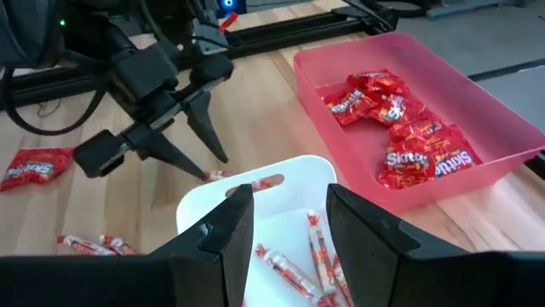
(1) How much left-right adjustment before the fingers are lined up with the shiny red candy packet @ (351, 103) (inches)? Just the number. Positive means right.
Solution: 4.1
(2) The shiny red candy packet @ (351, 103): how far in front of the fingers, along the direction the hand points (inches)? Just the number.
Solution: 11.7
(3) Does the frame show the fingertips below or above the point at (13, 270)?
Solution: above
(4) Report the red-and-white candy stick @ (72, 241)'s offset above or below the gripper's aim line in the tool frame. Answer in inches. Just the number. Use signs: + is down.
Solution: 5.2
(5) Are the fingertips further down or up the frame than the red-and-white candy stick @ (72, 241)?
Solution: up
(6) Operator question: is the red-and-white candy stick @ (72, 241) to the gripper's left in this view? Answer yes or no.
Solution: yes
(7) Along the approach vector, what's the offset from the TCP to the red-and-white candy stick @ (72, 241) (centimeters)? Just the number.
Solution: 13.7
